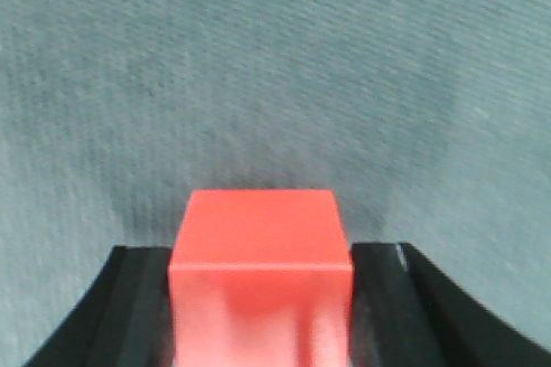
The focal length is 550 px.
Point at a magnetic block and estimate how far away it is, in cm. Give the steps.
Pixel: (261, 265)
Opposite edges: (171, 300), (349, 300)
Span in pixels = 349 − 171 = 178 px
Physical span ≈ 3.3 cm
Distance from the camera = focal length × physical span / span in pixels = 550 × 3.3 / 178 = 10.2 cm
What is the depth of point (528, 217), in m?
0.13
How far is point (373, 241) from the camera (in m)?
0.14
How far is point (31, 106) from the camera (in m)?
0.13
